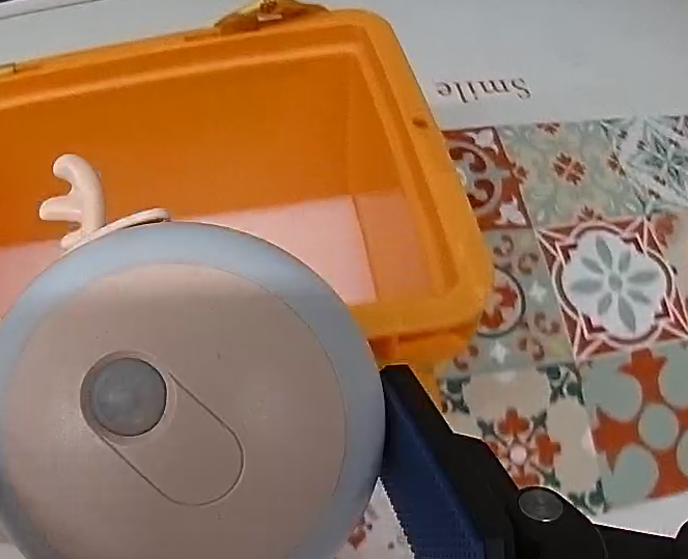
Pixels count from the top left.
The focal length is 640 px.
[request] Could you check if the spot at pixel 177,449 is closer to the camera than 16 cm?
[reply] Yep.
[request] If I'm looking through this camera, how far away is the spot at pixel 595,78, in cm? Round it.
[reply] 52 cm.
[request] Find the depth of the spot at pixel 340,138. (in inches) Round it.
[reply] 15 in.
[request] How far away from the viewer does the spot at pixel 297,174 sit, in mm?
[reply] 395 mm.
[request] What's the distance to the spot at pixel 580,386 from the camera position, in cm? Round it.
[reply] 36 cm.
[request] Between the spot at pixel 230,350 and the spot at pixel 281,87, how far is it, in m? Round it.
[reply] 0.27 m.
